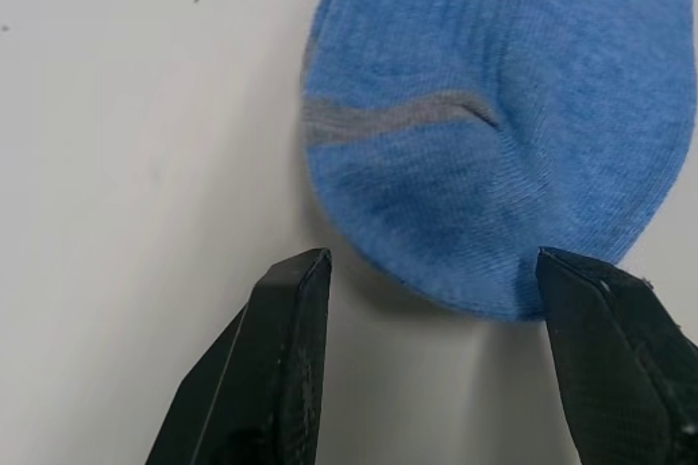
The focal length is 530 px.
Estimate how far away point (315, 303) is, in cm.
8.0
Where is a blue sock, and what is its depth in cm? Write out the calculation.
Pixel: (498, 91)
Opposite edges: (305, 76), (693, 112)
Size in pixels = sqrt((693 - 305)**2 + (112 - 76)**2) = 390 px
Physical size ~ 8.3 cm
Distance from the camera = focal length * physical size / size in pixels = 530 * 8.3 / 390 = 11.3 cm
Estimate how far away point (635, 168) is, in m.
0.109
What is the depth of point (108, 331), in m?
0.111
